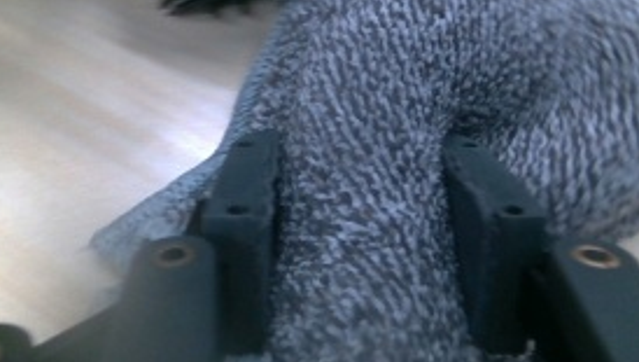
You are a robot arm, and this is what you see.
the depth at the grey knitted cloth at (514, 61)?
Approximately 0.091 metres.
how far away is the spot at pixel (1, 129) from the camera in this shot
Approximately 0.121 metres.
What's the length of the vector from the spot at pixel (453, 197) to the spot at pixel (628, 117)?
Approximately 0.035 metres.
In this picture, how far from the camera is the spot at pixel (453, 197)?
Approximately 0.084 metres.
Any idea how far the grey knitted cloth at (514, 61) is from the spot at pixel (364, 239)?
Approximately 0.042 metres.
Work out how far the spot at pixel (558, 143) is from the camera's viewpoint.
Approximately 0.090 metres.
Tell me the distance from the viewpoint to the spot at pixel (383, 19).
Approximately 0.092 metres.
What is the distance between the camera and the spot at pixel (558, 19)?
Approximately 0.093 metres.
